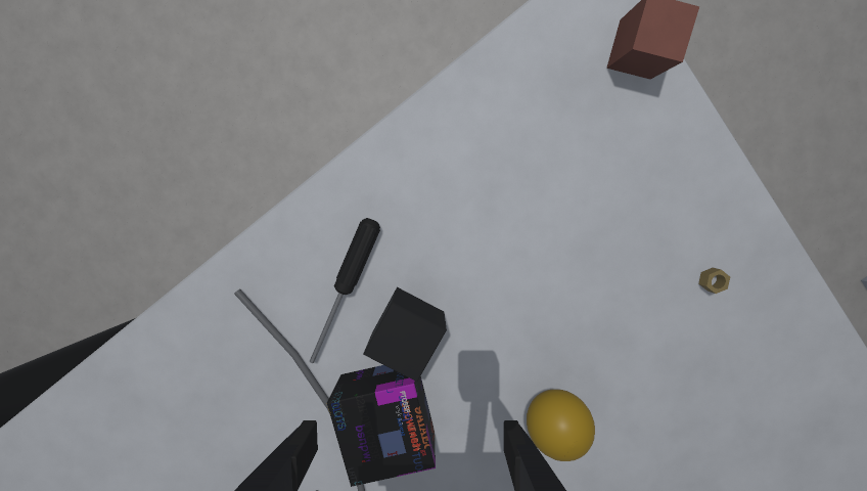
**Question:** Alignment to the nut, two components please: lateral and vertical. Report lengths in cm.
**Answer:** Correction is 26.9 cm right and 4.3 cm up.

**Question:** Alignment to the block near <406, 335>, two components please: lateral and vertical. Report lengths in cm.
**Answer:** Correction is 1.1 cm left and 1.1 cm up.

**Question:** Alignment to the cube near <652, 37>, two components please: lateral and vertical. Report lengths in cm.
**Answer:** Correction is 17.1 cm right and 23.5 cm up.

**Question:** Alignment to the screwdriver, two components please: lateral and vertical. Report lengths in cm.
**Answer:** Correction is 6.0 cm left and 5.8 cm up.

